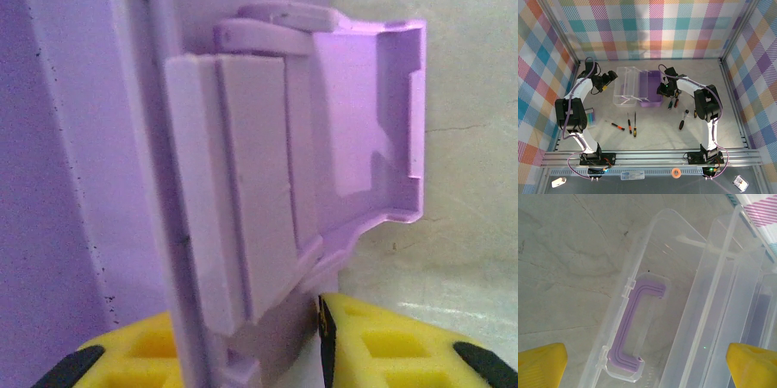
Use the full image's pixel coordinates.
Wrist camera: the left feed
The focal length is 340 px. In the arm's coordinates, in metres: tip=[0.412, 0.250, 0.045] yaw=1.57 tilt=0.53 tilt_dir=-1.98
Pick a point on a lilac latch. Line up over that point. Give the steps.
Lilac latch: at (344, 129)
Spot straight below the gripper: (317, 262)
Gap right in the picture ~ 0.013 m
Gap up in the picture ~ 0.049 m
Picture right, in the arm's axes = (cos(yaw), sin(yaw)) = (cos(1.57), sin(1.57)) = (0.001, 1.000)
Picture up, in the arm's axes = (-sin(yaw), cos(yaw)) = (-1.000, 0.001)
Move = gap right * picture right + gap up * picture up = 0.013 * (0.001, 1.000) + 0.049 * (-1.000, 0.001) = (-0.049, 0.013) m
Target = tip + move = (0.412, 0.250) + (-0.049, 0.013) = (0.363, 0.263) m
Length of the move = sqrt((-0.049)**2 + 0.013**2) = 0.051 m
Lined up to begin with (within 0.02 m)? 0.051 >= 0.02, so no
